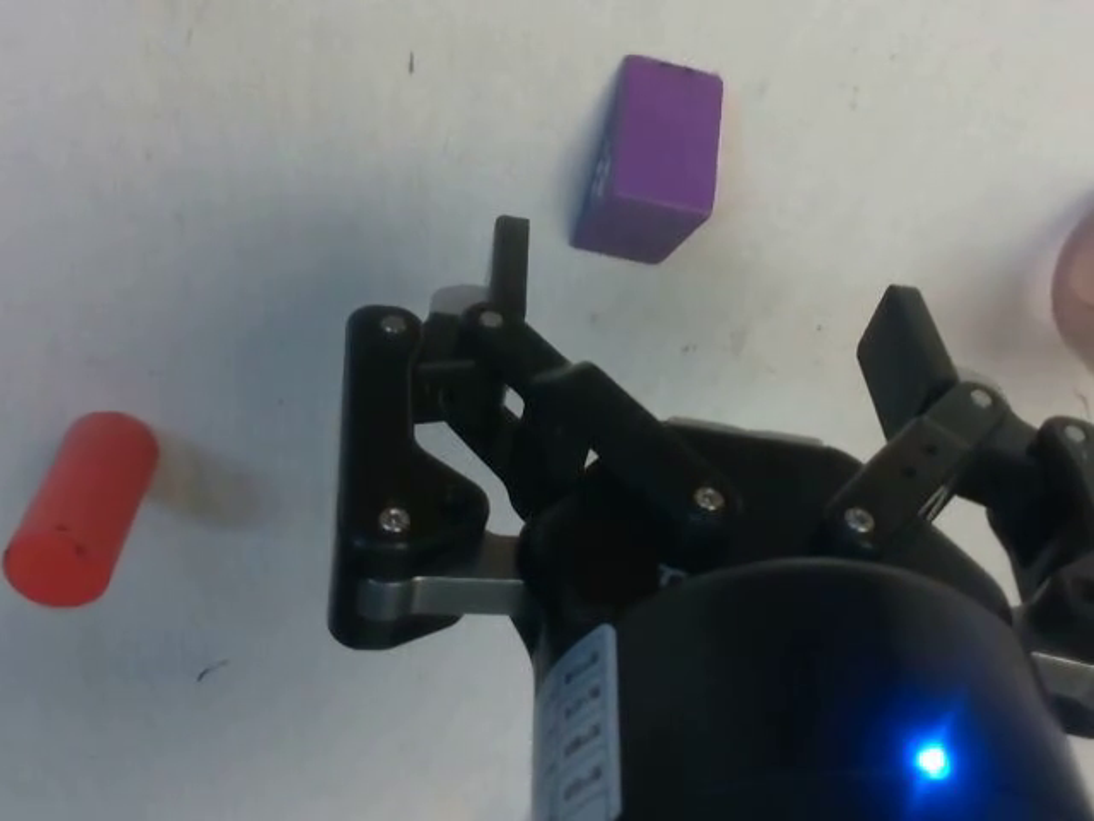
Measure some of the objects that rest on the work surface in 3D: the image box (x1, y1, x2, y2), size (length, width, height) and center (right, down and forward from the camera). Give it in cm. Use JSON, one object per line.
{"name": "purple block", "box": [573, 55, 723, 263], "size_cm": [5.5, 3.1, 3.0], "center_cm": [2.8, -6.5, 29.0]}

